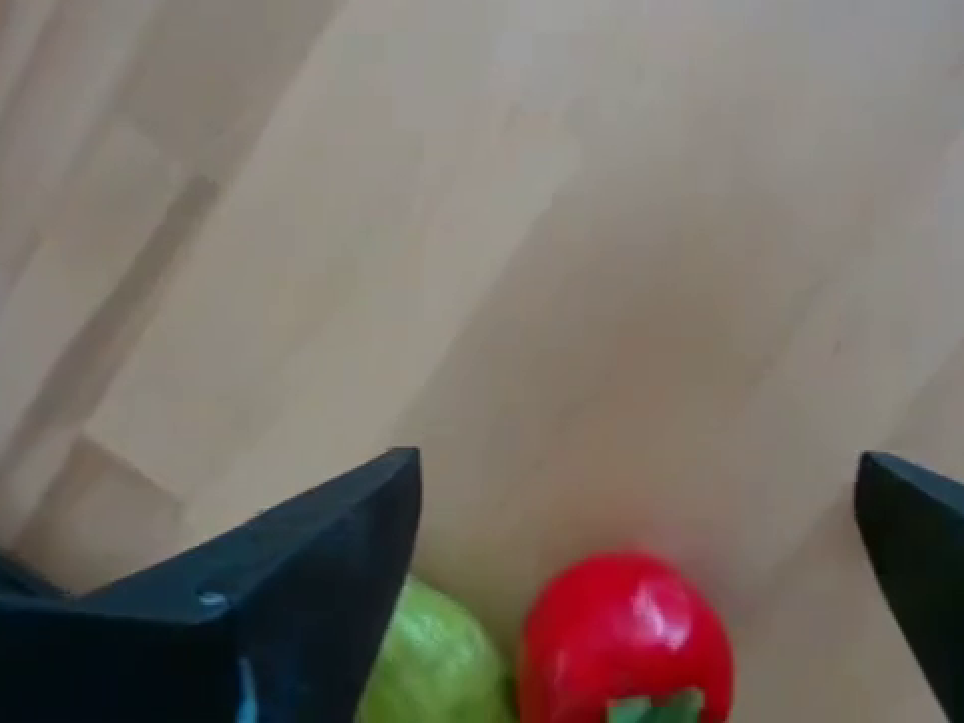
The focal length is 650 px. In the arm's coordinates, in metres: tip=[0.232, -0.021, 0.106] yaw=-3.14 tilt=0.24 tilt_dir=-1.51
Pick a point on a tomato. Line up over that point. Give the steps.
Tomato: pixel (625, 641)
Where the gripper would land: (593, 384)
Error right in the image ~ 0.008 m
Error up in the image ~ -0.070 m
Image right, in the arm's axes = (cos(yaw), sin(yaw)) = (cos(-3.14), sin(-3.14)) = (-1.000, -0.002)
Image up, in the arm's axes = (-sin(yaw), cos(yaw)) = (0.002, -1.000)
Move = error right * image right + error up * image up = 0.008 * (-1.000, -0.002) + (-0.070) * (0.002, -1.000) = (-0.008, 0.070) m
Target = tip + move = (0.232, -0.021) + (-0.008, 0.070) = (0.224, 0.049) m
Length of the move = sqrt((-0.008)**2 + 0.070**2) = 0.070 m
Lined up before moving (within 0.02 m)? 0.070 >= 0.02, so no
